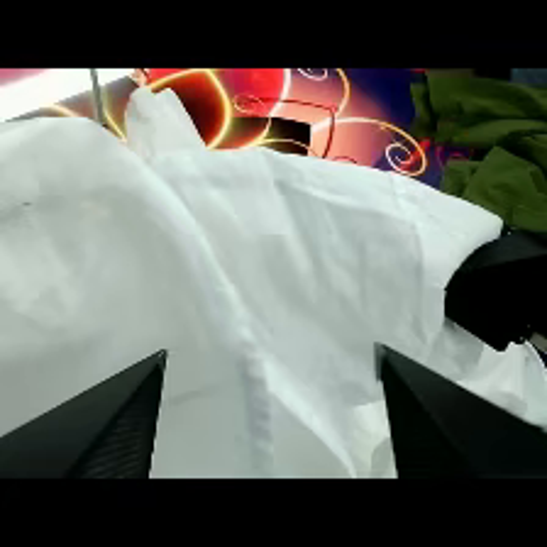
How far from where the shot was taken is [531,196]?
0.76 meters

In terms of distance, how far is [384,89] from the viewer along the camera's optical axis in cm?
84.1

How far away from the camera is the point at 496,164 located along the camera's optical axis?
75.9 centimetres

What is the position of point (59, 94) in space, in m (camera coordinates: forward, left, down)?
(0.747, 0.249, -0.241)

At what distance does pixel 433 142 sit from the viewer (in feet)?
2.63

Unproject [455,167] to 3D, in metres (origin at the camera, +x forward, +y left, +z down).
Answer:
(0.763, -0.261, -0.151)

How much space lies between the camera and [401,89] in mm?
844

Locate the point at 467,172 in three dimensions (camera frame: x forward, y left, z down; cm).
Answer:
(76.2, -27.7, -14.4)

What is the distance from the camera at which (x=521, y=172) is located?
0.76 metres

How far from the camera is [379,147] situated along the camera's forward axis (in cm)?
79.0

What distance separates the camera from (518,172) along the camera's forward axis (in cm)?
76.0

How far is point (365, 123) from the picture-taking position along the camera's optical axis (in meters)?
0.81
